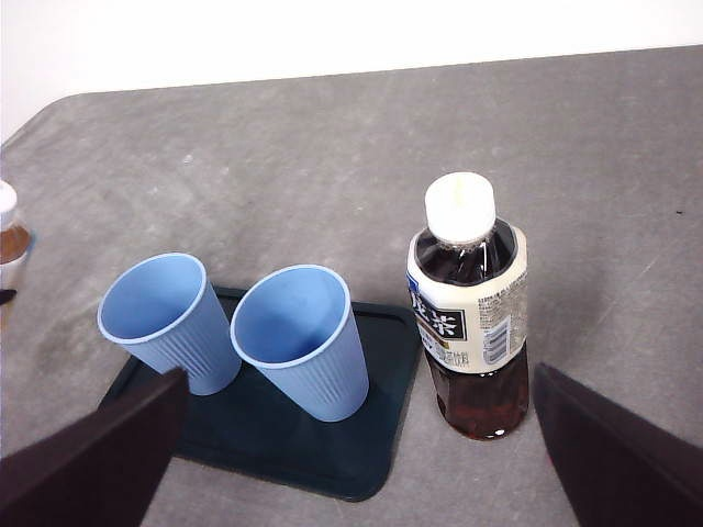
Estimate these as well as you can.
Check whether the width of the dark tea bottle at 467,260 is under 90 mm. Yep.
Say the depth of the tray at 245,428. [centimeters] About 40 cm.
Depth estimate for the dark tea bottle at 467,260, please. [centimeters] About 23 cm.
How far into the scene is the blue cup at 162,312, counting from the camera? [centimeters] About 41 cm.
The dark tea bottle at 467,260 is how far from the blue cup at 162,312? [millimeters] About 285 mm.
